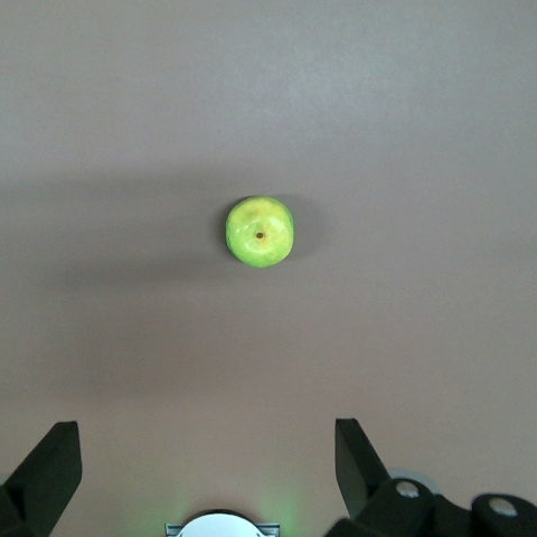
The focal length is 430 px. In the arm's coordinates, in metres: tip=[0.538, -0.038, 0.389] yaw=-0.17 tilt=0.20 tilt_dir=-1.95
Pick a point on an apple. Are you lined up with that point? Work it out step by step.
Apple: at (260, 232)
Going straight down, the gripper lands at: (236, 231)
Gap right in the image ≈ 0.026 m
Gap up in the image ≈ -0.001 m
Image right, in the arm's axes = (cos(yaw), sin(yaw)) = (cos(-0.17), sin(-0.17)) = (0.986, -0.169)
Image up, in the arm's axes = (-sin(yaw), cos(yaw)) = (0.169, 0.986)
Move = gap right × image right + gap up × image up = 0.026 × (0.986, -0.169) + (-0.001) × (0.169, 0.986) = (0.025, -0.005) m
Target = tip + move = (0.538, -0.038) + (0.025, -0.005) = (0.563, -0.043) m
Length of the move = √(0.025² + (-0.005)²) = 0.025 m
Lined up (within 0.02 m)? 0.025 ≥ 0.02, so no
